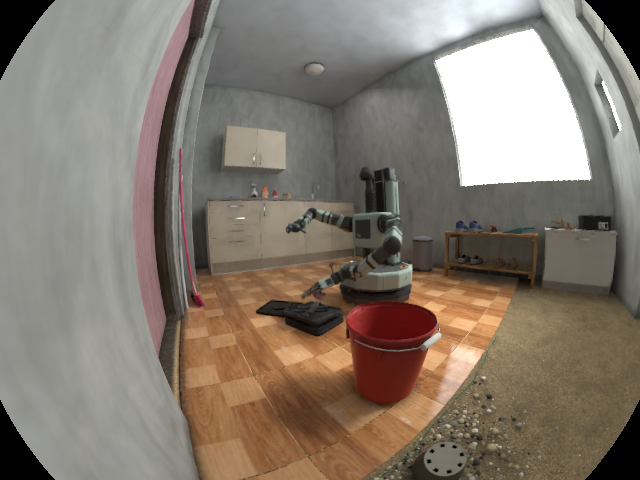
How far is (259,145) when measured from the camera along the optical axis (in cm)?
276.7

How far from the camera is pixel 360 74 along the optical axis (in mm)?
2616

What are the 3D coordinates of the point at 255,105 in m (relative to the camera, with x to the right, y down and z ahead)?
(-1.068, -2.227, 2.982)

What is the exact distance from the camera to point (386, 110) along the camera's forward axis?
8.903 ft

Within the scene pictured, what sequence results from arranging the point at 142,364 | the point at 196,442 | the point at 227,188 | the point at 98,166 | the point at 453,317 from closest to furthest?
the point at 98,166 → the point at 142,364 → the point at 196,442 → the point at 453,317 → the point at 227,188

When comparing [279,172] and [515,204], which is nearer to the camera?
[515,204]

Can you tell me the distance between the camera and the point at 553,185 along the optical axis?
1.088 meters

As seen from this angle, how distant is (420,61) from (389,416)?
3.574 metres

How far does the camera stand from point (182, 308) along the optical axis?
1.125 meters

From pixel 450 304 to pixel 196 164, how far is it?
131.04 inches

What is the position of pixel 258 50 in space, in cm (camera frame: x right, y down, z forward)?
(-80.3, -247.5, 196.5)

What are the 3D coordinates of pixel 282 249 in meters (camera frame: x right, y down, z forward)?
(-0.488, 0.124, 2.776)

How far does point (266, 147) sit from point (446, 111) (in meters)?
2.451

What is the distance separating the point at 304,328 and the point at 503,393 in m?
0.941

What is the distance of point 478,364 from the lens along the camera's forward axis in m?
0.580

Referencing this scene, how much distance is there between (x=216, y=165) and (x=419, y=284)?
298.1cm

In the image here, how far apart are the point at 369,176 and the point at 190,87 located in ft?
5.389

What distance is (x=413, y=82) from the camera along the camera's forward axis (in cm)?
222.2

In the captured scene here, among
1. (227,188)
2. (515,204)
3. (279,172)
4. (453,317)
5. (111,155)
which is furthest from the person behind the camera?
(279,172)

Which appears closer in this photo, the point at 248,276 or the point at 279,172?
the point at 248,276

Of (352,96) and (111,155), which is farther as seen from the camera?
(352,96)

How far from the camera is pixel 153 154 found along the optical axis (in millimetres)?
872

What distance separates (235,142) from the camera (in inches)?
101.44
